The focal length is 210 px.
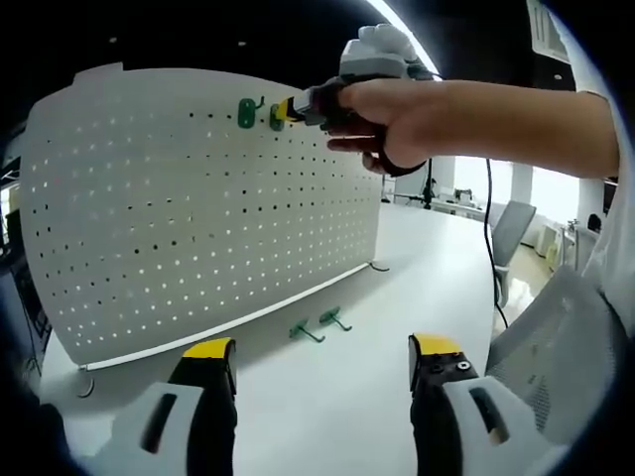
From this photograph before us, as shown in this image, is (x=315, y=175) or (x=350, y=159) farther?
(x=350, y=159)

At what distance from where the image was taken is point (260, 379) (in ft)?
0.692

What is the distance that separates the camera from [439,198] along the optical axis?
137.80 inches

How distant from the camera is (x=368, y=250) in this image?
0.549 m

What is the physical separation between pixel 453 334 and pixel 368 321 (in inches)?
6.19

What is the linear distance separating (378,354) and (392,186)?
16.048 ft

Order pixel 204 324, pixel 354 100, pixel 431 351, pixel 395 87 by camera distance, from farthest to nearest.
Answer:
pixel 204 324, pixel 354 100, pixel 395 87, pixel 431 351

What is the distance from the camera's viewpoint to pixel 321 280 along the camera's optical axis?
43.5 centimetres

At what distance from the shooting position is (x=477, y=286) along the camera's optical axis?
43.1cm

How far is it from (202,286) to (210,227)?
8.2 centimetres

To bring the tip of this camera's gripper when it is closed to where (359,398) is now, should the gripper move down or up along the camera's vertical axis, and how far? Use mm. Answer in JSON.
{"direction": "down", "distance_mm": 130}

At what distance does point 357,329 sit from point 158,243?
311 millimetres

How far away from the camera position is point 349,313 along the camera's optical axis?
35.6 cm

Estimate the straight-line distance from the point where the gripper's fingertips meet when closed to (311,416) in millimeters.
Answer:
142

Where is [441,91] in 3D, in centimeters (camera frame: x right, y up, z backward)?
(7.7, 9.6, -9.1)

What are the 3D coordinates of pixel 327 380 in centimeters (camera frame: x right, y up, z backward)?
(1.0, -17.0, -21.8)

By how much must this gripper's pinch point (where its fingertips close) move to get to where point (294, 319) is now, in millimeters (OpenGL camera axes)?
(-41, -79, -209)

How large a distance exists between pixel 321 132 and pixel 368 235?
289 mm

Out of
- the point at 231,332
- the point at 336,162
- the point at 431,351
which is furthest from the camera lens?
the point at 336,162

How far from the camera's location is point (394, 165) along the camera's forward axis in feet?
0.561

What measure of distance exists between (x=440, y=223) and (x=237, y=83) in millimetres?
1343

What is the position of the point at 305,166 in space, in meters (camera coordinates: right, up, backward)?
(-0.024, 0.125, -0.328)

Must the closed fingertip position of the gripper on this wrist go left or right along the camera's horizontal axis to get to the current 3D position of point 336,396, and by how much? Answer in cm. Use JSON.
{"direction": "right", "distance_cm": 2.2}

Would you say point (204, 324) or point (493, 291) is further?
point (493, 291)

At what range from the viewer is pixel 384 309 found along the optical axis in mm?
365

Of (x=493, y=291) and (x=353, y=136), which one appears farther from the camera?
(x=493, y=291)

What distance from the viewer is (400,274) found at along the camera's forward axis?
1.683 ft
